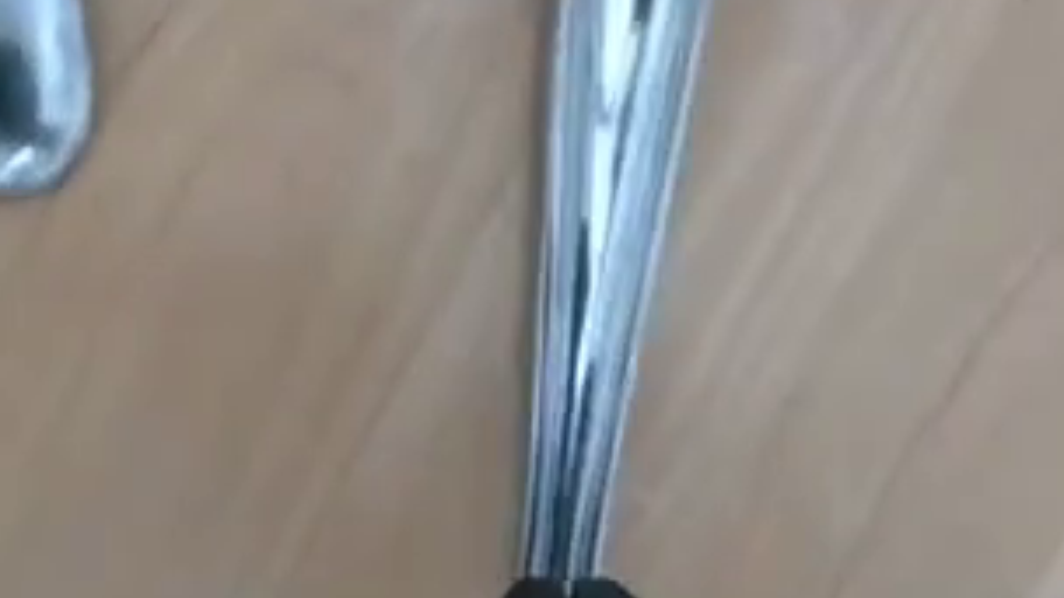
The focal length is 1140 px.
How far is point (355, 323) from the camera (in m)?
0.140
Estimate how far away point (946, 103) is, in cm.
14.8
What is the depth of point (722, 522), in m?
0.150
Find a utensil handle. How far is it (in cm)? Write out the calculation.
Position in the image: (600, 183)
Opposite edges: (543, 197), (671, 213)
Size in the image = √((671 − 543)² + (213 − 197)²) = 129 px
True size ≈ 1.6 cm
Depth = focal length × true size / size in the image = 1140 × 1.6 / 129 = 14.1 cm
